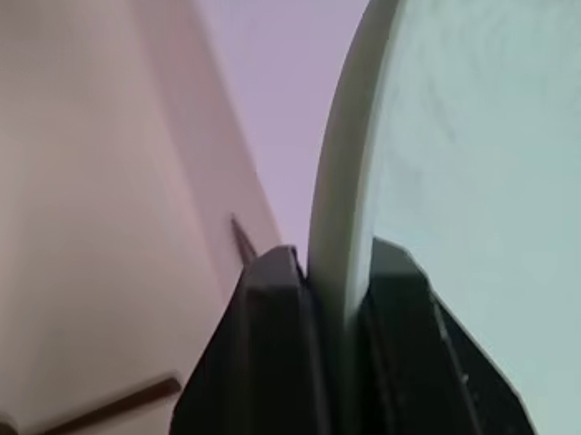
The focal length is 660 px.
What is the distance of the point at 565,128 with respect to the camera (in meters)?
0.175

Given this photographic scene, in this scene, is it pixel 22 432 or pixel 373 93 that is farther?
pixel 22 432

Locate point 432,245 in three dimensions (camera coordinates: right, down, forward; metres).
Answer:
(0.028, 0.006, 0.132)

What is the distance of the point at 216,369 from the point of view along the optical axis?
0.068 m

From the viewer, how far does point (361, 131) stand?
0.262 ft

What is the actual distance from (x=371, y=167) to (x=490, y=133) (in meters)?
0.083

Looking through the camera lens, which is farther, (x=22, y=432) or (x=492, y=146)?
(x=22, y=432)

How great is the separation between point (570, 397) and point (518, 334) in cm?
2.9

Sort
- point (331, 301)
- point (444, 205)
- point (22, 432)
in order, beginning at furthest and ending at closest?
point (22, 432) → point (444, 205) → point (331, 301)

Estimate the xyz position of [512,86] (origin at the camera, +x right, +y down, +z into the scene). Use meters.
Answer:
(0.052, -0.031, 0.157)

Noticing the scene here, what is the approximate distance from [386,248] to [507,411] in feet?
0.080

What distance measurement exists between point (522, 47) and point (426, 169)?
49 mm

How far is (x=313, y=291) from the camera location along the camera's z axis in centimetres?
7.8

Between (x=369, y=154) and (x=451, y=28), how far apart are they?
0.072m

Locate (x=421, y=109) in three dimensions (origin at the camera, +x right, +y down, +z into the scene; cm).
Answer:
(2.6, -2.1, 13.1)

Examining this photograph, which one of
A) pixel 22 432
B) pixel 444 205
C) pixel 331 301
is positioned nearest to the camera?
pixel 331 301

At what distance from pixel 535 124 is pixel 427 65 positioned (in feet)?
0.155

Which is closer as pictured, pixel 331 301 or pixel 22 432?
pixel 331 301

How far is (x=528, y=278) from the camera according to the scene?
0.160 m

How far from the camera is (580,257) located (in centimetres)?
17.8

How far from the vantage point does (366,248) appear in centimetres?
7.6

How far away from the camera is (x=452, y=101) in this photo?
14.0 centimetres

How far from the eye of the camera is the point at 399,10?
0.086 metres
